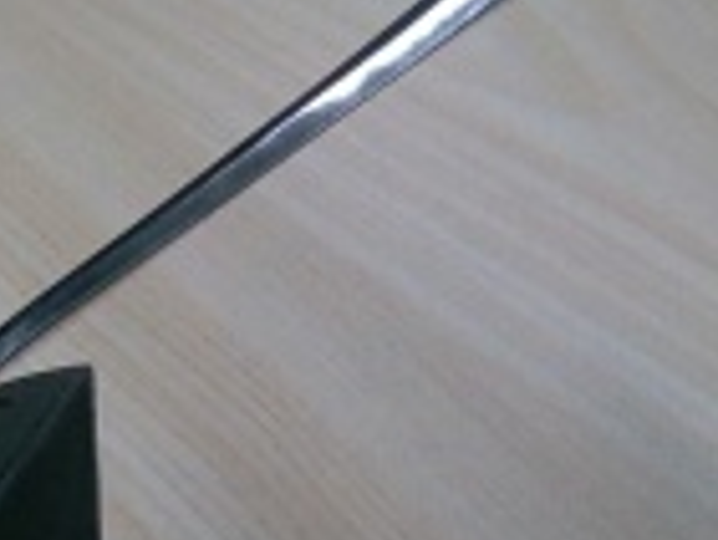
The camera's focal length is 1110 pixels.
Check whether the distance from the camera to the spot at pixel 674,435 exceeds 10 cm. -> yes
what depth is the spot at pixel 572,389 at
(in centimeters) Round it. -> 16 cm
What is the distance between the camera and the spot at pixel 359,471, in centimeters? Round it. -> 16 cm
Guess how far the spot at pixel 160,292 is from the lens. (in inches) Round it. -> 7 in
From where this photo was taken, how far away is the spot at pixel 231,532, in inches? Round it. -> 6 in
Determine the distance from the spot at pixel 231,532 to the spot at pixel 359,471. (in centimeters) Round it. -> 2 cm
